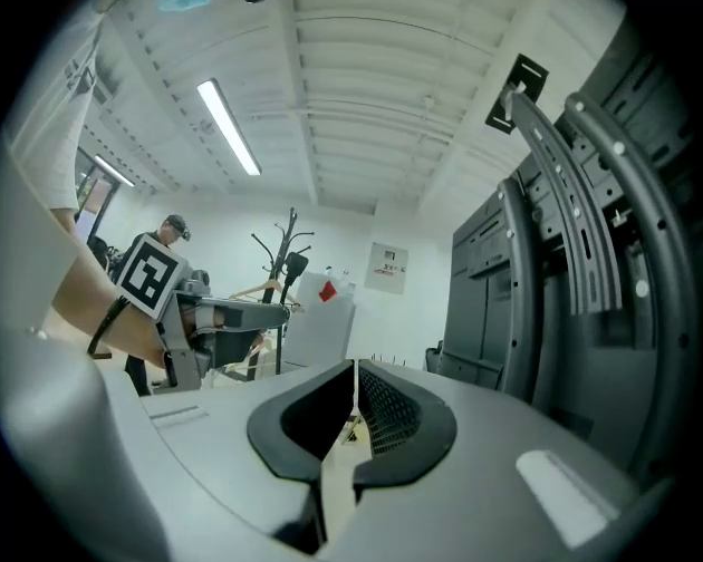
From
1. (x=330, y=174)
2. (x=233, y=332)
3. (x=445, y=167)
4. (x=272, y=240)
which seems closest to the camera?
(x=233, y=332)

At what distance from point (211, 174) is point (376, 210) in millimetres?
2758

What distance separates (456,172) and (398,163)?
0.68 meters

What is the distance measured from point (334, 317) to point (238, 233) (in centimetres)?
216.5

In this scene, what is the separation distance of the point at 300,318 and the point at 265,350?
629 millimetres

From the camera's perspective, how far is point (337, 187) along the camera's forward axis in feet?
7.57

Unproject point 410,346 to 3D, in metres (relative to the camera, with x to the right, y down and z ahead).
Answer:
(0.681, 0.762, 1.834)

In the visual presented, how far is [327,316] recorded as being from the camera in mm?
1504

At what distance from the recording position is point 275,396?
62 millimetres

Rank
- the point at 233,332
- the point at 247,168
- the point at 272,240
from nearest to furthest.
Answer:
the point at 233,332 < the point at 247,168 < the point at 272,240

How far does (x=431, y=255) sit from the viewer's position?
2.10m

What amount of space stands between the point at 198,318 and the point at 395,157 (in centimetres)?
216.1

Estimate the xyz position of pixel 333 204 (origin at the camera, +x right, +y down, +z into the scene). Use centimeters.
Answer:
(-28.7, -118.7, 247.5)

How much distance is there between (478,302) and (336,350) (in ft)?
4.15

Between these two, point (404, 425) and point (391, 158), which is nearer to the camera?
point (404, 425)

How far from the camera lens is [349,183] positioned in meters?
2.18

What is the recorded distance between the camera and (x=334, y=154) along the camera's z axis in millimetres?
1740

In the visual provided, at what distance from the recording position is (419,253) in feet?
6.85

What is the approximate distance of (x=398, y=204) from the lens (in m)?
2.27

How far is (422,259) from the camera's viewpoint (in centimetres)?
207.4

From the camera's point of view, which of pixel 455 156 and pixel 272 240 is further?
pixel 272 240

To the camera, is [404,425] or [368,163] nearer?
[404,425]

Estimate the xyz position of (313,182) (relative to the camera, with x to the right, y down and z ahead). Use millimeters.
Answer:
(-519, -1326, 2048)
